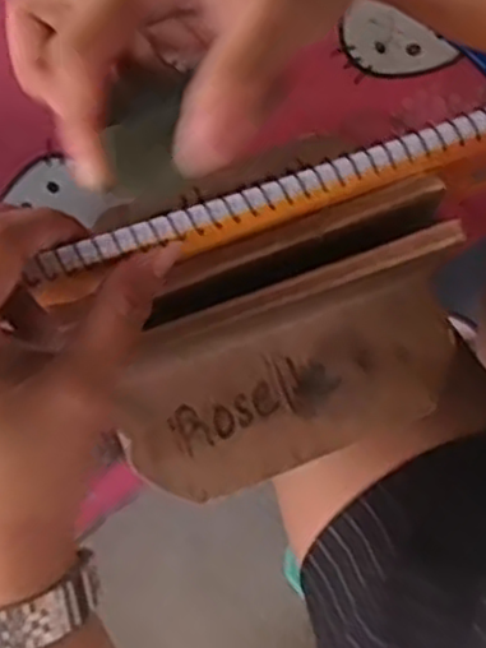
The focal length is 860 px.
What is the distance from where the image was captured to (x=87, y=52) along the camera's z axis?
0.263 m

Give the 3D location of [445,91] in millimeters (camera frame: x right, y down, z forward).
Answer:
(123, -141, 499)

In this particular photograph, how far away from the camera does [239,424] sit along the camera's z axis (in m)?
0.482

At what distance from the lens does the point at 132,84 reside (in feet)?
1.108

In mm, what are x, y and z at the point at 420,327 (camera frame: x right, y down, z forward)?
(99, 1, 480)

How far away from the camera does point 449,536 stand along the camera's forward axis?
0.478m

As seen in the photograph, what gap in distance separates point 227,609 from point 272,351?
32.21 inches

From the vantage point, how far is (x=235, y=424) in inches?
18.97

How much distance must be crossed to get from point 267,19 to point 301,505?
342 mm

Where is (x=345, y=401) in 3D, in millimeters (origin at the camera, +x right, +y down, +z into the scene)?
(57, 40, 483)

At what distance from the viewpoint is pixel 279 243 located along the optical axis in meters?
0.376

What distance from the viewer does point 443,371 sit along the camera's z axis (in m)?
0.481

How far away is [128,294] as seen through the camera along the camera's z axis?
29.4 centimetres

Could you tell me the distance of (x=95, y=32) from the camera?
26.3 centimetres
